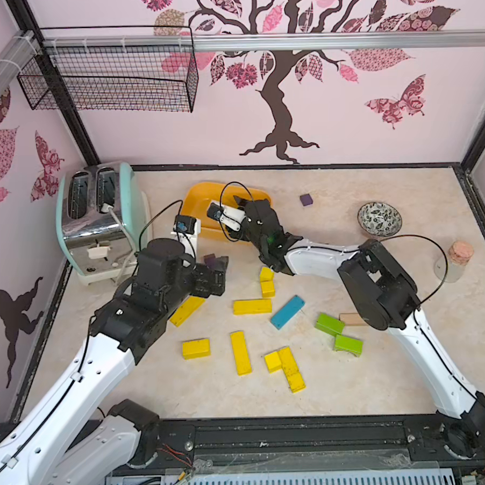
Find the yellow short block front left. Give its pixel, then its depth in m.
(202, 348), 0.857 m
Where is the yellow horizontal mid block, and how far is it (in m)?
(240, 306), 0.932 m
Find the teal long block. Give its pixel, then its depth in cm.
(279, 320), 91.4 cm
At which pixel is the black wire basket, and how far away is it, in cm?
(50, 80), 102.5 cm
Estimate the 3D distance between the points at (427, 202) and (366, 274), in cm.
56.1
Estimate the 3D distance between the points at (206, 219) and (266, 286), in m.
0.223
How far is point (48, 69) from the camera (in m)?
0.951
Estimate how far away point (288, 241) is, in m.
0.854
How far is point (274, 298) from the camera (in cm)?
95.8
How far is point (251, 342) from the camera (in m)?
0.882
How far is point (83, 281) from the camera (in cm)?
94.7
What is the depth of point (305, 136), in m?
1.216
